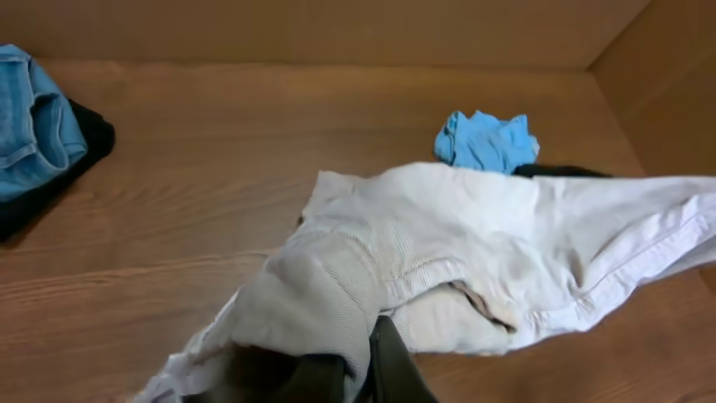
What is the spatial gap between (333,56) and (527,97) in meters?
0.484

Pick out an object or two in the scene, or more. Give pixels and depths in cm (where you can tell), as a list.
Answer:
- denim [28, 123]: 44.6 cm
- cloth [470, 252]

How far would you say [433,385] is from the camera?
1.818 feet

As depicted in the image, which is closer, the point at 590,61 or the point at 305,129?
the point at 305,129

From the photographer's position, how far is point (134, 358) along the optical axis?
469 millimetres

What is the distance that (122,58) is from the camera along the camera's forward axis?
2.047 feet

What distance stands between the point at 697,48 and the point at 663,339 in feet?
2.005

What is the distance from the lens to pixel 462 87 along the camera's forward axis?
32.73 inches

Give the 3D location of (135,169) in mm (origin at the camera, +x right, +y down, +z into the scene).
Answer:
(-350, -52, 566)

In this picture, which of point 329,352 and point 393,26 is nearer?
point 329,352

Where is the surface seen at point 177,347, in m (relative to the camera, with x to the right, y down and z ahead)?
(-0.246, 0.195, 0.487)

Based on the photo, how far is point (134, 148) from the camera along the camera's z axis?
0.579 metres

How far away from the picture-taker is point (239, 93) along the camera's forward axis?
2.200 ft

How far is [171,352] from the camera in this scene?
0.484m

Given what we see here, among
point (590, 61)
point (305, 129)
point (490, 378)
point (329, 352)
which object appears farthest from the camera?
point (590, 61)

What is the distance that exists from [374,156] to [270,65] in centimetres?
27.4

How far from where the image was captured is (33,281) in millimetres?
473

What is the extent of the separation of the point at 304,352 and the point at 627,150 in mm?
1080
